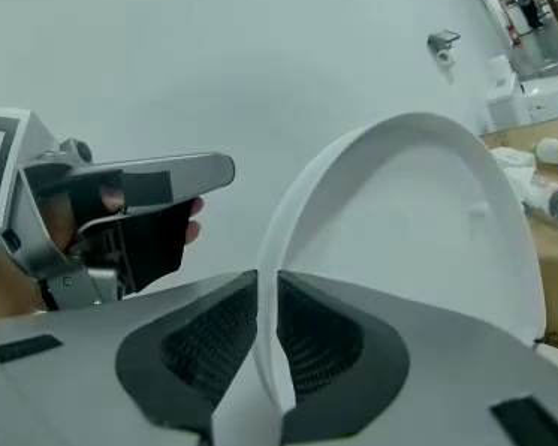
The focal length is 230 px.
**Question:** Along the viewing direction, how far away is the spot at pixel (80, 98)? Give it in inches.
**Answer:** 11.4 inches.

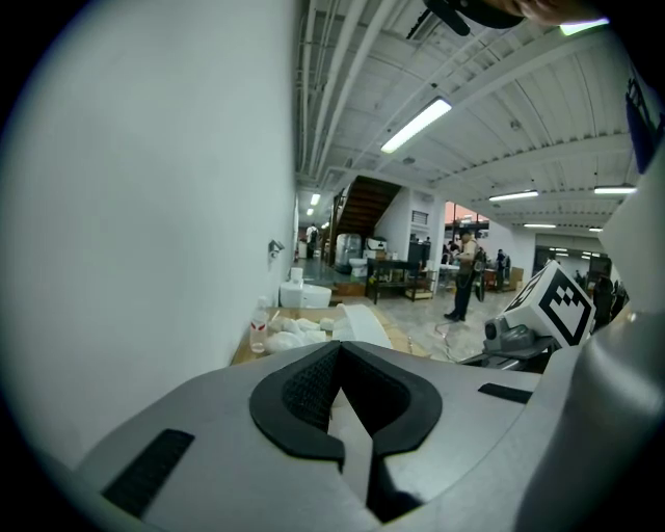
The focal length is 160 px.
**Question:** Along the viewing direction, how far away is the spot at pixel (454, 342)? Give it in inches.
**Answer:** 63.2 inches.

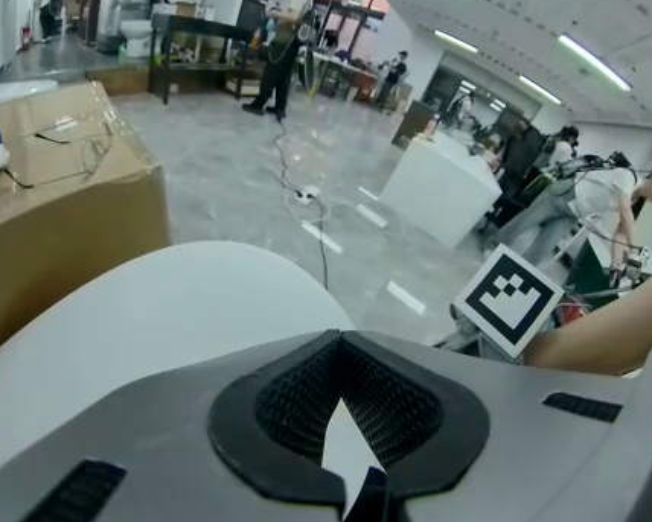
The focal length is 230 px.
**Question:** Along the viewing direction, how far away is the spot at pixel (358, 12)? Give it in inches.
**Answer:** 114.8 inches.

